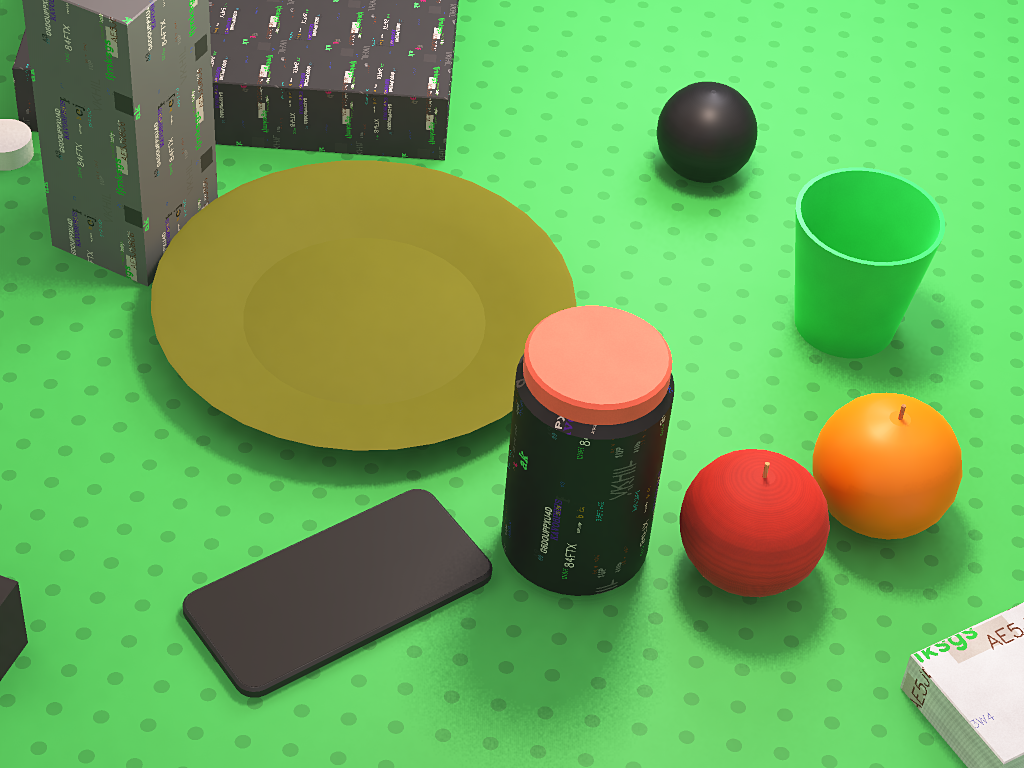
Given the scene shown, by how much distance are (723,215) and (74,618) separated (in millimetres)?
515

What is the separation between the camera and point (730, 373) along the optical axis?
1.281 m

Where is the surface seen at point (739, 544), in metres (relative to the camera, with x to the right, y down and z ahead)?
(0.120, 0.085, 1.109)

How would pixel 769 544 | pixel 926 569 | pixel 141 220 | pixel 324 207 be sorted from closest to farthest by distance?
1. pixel 769 544
2. pixel 926 569
3. pixel 141 220
4. pixel 324 207

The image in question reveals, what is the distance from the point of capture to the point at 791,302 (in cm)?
133.0

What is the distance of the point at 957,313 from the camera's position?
4.371 feet

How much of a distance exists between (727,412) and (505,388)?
13.5 cm

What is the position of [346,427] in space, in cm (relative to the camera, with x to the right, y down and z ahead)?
(-9.5, 2.5, 121.0)

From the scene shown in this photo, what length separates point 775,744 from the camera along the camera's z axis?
1.090m

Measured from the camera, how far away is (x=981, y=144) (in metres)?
1.456

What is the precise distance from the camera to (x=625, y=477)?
42.56 inches

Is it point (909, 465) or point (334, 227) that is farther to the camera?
point (334, 227)

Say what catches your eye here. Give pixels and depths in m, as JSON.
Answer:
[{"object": "plate", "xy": [357, 303], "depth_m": 1.298}, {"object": "cup", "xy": [867, 229], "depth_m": 1.309}]

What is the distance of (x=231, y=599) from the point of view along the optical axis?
3.686ft

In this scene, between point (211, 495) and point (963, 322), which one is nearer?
point (211, 495)

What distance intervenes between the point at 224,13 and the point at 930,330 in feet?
1.691

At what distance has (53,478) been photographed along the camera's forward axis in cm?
118.7

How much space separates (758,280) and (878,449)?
0.742 ft
